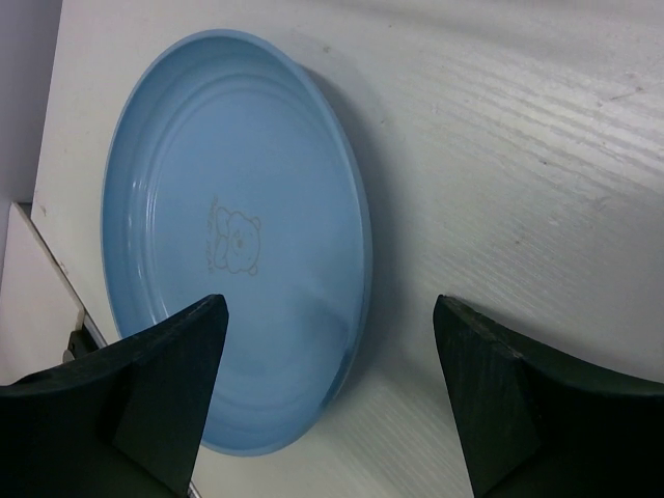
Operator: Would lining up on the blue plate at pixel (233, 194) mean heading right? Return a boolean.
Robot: false
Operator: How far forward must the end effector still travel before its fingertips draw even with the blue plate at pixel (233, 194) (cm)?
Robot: roughly 7.8 cm
